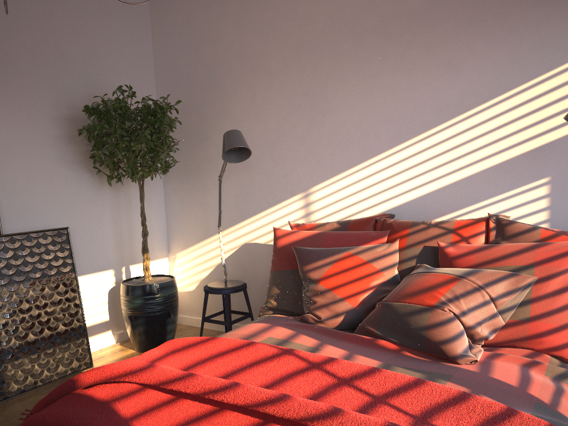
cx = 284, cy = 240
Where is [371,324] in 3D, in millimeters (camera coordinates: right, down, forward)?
(415, 398, 2321)

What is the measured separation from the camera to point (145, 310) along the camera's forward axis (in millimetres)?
3669

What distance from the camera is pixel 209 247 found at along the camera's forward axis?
4210 mm

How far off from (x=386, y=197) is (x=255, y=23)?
165cm

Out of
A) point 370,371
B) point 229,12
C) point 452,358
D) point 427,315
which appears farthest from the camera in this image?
point 229,12

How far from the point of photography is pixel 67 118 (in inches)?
143

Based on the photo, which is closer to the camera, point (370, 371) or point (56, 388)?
point (370, 371)

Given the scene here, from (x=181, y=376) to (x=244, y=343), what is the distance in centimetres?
38

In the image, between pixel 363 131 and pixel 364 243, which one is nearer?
pixel 364 243

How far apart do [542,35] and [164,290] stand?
2943mm

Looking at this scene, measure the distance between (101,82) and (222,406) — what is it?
3.13 meters

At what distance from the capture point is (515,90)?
109 inches

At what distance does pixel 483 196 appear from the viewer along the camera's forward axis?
2926 millimetres

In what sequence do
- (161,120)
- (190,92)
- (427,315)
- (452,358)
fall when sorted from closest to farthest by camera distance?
(452,358) < (427,315) < (161,120) < (190,92)

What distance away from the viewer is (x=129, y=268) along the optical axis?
415 cm

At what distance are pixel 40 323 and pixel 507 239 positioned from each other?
2934 mm

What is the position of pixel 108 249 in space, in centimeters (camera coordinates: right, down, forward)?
(-142, 8, 397)

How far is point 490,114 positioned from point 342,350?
5.53 feet

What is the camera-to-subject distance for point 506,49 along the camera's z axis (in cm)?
276

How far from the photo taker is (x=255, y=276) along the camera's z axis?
3971 mm

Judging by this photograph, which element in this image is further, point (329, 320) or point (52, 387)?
point (52, 387)

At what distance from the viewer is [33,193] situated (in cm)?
344

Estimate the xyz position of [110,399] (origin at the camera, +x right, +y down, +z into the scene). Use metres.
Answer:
(-0.62, 0.57, 1.75)
